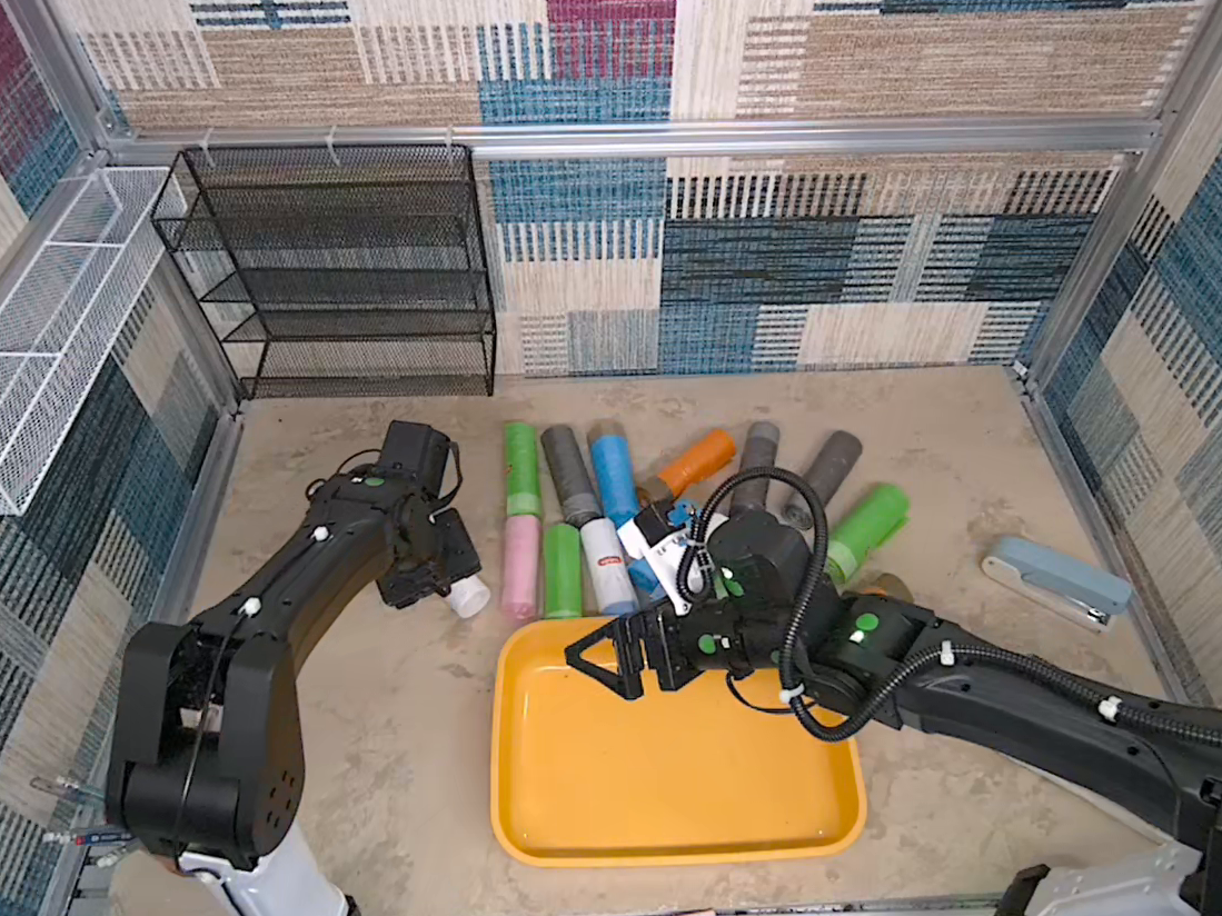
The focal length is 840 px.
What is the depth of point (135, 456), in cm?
102.6
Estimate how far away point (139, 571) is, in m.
1.037
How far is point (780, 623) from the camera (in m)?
0.600
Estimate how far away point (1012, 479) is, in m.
1.124
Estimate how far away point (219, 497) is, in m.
1.127
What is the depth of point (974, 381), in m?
1.233
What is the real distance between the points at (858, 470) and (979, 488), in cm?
15.7
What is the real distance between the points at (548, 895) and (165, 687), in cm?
47.7
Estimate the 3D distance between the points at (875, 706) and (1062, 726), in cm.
10.6
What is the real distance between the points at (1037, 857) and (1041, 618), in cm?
27.7
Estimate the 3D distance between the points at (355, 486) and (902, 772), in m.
0.623
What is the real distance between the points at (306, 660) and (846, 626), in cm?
37.2
